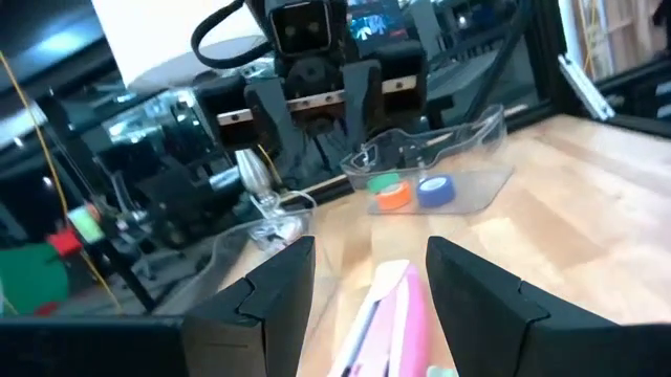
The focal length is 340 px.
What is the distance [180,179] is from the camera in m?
2.194

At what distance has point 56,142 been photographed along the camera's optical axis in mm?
3399

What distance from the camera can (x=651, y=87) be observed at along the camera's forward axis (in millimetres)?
648

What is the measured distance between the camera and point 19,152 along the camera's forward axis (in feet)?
11.083

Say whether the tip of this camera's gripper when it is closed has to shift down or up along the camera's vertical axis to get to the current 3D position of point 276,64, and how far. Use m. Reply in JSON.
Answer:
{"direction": "up", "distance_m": 0.125}

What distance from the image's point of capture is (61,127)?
3461 mm

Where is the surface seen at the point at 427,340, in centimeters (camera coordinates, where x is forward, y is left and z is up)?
(30.5, -8.0, -13.5)

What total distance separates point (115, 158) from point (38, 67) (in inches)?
40.46

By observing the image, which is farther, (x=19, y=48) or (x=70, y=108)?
(x=70, y=108)

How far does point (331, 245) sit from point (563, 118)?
0.521 metres

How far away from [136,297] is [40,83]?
2296 mm

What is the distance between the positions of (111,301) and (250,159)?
3.513 meters

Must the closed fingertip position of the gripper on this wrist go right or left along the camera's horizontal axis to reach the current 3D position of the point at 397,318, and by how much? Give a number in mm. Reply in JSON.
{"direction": "right", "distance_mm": 44}

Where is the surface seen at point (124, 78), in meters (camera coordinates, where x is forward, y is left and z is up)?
(0.509, 0.325, 0.173)

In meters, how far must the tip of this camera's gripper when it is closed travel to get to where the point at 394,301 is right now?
0.239

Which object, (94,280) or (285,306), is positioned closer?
(285,306)

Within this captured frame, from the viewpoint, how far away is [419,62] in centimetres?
28.7

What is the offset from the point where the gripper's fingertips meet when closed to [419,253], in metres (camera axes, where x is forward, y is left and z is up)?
(0.336, -0.097, -0.063)

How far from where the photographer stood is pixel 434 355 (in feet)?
0.971

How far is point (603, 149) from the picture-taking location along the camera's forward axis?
1.631 ft

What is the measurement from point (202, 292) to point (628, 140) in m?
0.706

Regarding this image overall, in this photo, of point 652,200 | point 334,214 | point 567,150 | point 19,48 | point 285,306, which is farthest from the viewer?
point 19,48

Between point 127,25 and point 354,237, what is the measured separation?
0.475 metres

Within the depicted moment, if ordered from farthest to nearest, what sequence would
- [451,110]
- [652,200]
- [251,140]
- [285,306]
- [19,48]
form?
[19,48], [451,110], [652,200], [251,140], [285,306]

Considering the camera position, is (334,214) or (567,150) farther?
(334,214)

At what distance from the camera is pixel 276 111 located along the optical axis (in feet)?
0.863

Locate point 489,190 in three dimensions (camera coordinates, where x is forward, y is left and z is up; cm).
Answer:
(52.5, -23.3, 0.3)
